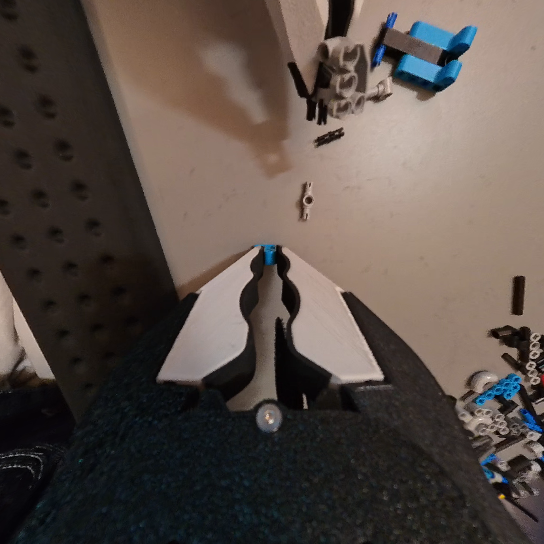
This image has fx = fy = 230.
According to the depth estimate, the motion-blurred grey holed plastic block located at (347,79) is 3 inches from the camera.
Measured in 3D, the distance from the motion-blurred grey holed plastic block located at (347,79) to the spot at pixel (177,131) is 4 inches.
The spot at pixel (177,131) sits 6 inches from the camera.
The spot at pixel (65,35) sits 5 inches from the camera.
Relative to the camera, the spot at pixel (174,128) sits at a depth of 6 inches.
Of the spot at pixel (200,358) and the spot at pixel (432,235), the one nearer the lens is the spot at pixel (200,358).
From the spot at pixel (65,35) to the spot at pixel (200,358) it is 7 inches.
